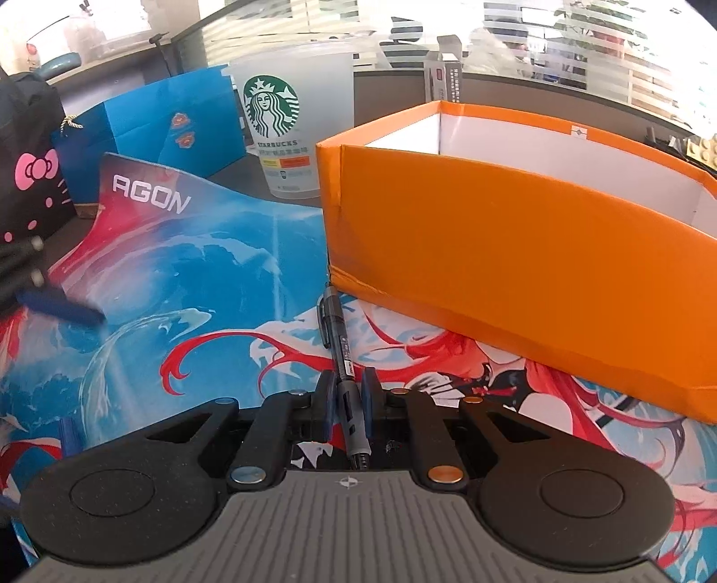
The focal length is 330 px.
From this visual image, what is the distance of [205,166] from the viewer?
509mm

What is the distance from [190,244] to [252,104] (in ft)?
0.539

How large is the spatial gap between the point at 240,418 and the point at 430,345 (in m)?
0.130

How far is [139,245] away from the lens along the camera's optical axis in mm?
343

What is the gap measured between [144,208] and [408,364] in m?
0.419

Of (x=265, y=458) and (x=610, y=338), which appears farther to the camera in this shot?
(x=610, y=338)

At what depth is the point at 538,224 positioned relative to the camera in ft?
0.386

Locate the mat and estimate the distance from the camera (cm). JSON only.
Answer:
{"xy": [202, 288], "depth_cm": 25.9}

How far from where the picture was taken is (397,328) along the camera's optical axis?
0.201 meters

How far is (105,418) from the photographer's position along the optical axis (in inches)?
6.50

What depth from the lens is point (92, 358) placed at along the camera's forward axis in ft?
0.680

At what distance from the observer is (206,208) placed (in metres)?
0.387

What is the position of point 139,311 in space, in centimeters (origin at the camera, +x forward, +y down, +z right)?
(24.6, 1.1, -17.5)

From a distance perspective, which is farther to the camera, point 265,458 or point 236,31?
point 236,31

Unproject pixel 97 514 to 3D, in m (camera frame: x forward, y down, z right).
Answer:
(0.035, 0.036, -0.041)

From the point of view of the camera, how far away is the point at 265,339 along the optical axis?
8.17 inches

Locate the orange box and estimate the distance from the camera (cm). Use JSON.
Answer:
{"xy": [514, 269], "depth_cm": 13.5}

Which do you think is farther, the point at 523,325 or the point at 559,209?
the point at 523,325

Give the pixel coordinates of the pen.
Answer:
(342, 367)

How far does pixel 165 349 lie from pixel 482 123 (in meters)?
0.332
